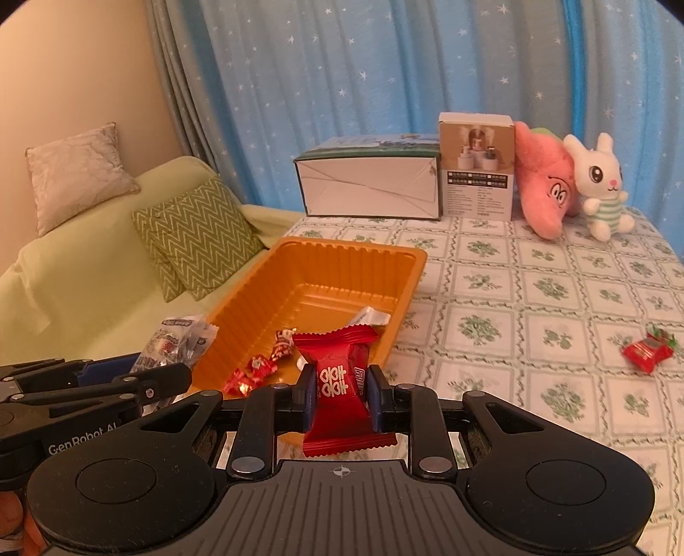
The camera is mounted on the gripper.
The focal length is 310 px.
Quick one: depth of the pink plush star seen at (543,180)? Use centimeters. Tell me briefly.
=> It's about 45.4 cm away.
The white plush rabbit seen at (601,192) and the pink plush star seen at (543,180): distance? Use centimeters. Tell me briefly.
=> I get 11.2 cm.
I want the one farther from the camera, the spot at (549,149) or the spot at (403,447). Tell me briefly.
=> The spot at (549,149), it's more distant.
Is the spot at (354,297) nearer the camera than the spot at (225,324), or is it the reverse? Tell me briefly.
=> the spot at (225,324)
